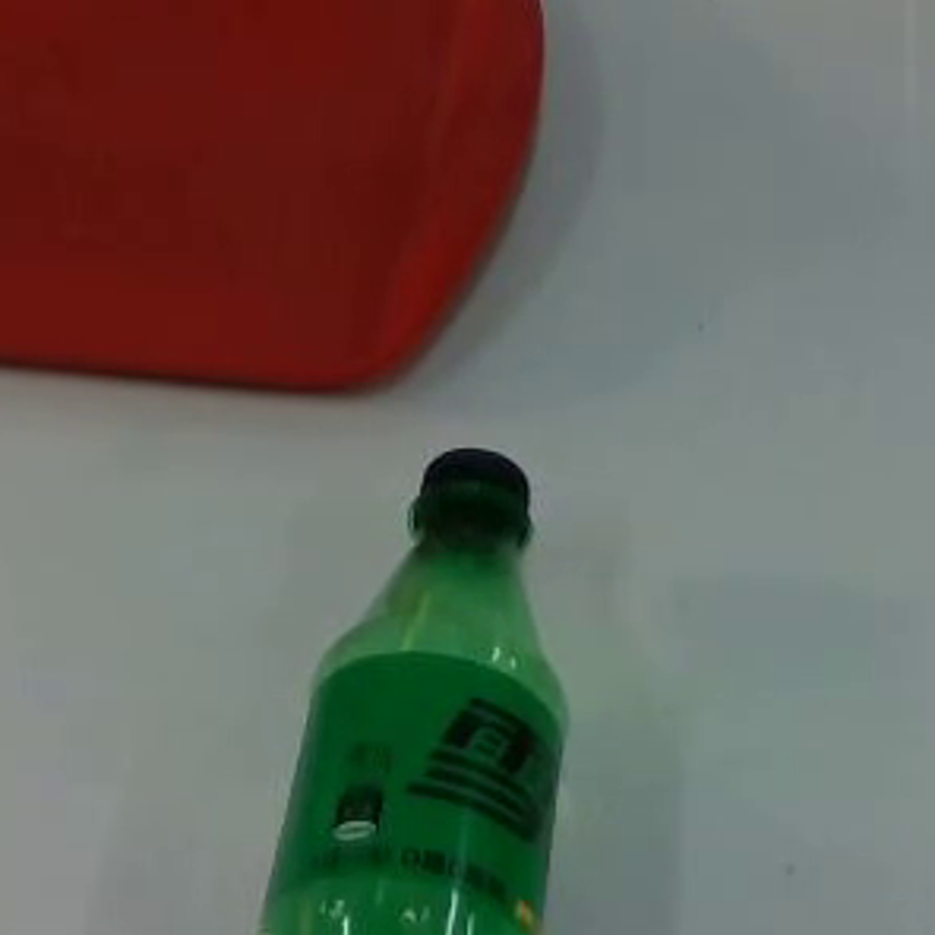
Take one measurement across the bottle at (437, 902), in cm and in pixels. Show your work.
Physical size ≈ 5.7 cm
Edges: (271, 885), (541, 913)
Size in pixels = √((541 - 271)² + (913 - 885)²) = 271 px
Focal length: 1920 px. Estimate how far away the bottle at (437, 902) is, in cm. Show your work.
Distance = focal length · physical size / size in pixels = 1920 · 5.7 / 271 = 40.4 cm
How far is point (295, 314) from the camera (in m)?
0.589
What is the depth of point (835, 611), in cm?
51.4
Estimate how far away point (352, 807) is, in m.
0.405
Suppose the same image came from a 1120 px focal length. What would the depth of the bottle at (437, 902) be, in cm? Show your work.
Distance = focal length · physical size / size in pixels = 1120 · 5.7 / 271 = 23.6 cm
